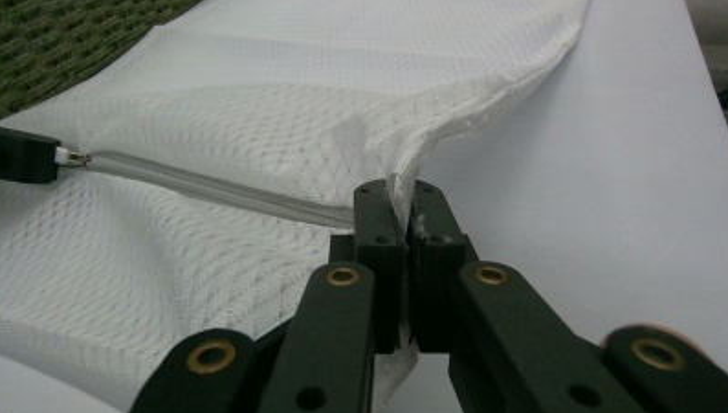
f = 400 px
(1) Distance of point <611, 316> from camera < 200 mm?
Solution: yes
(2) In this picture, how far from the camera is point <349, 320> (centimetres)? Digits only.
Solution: 6.1
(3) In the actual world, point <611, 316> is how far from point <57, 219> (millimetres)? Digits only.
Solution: 266
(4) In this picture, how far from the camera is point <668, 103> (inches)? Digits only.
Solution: 8.7
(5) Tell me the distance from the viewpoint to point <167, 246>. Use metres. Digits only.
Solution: 0.174
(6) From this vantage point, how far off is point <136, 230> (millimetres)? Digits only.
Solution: 194
